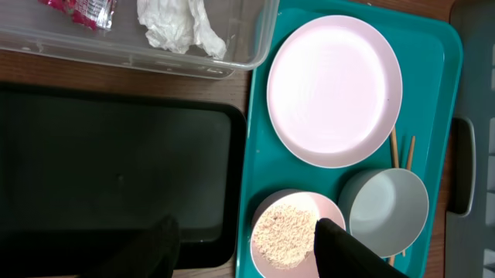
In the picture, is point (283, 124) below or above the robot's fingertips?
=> above
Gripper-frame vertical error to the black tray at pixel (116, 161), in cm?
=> down 7.4
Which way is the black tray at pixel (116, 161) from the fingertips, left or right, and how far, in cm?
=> left 14.9
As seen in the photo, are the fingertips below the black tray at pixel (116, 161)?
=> yes
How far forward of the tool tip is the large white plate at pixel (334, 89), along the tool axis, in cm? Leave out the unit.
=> 25.3
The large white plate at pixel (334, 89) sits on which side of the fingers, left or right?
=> right
